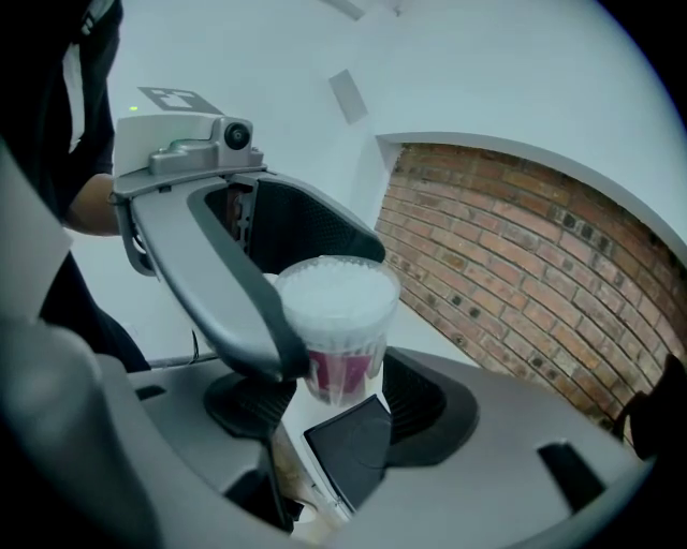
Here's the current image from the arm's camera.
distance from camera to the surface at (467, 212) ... 0.476 meters
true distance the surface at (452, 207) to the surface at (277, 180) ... 0.628 meters
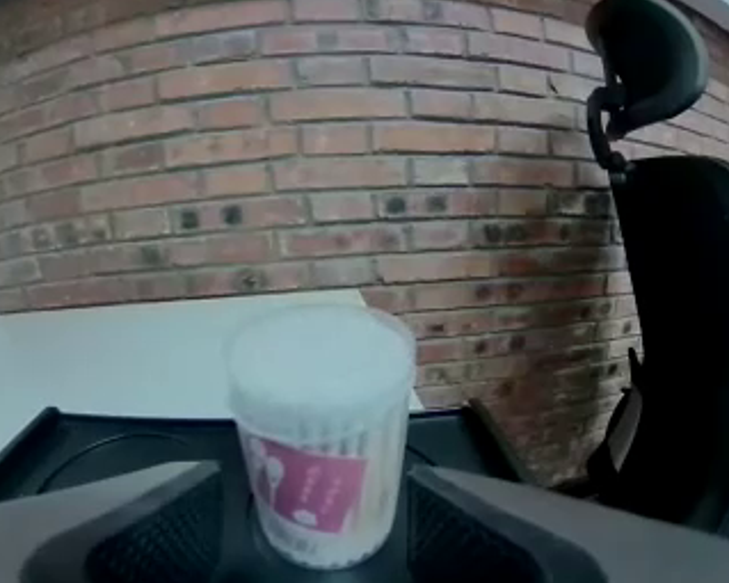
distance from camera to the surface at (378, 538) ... 0.108 meters
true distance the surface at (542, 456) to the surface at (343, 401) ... 1.018 meters
